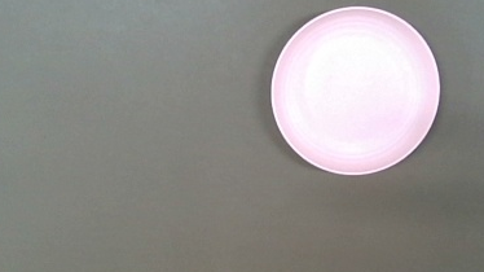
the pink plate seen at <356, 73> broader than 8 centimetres Yep.
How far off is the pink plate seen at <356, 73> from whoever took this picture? About 609 millimetres.
